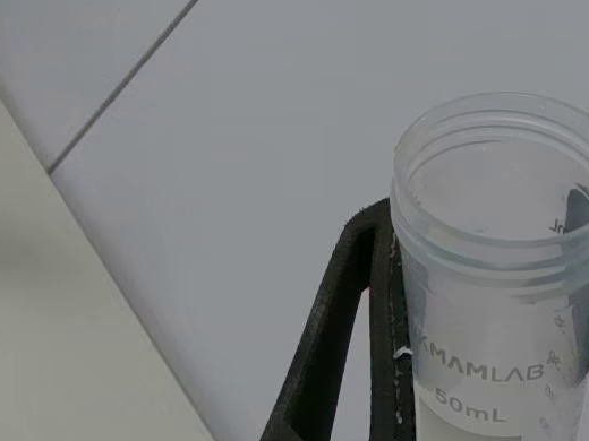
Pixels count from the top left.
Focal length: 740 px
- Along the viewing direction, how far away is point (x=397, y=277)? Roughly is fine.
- 16cm
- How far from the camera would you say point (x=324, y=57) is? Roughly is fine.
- 39cm
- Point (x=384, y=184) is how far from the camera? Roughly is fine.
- 37cm
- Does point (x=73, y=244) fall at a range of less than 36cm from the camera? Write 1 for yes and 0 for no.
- 0
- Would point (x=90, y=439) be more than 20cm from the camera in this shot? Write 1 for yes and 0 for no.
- 1
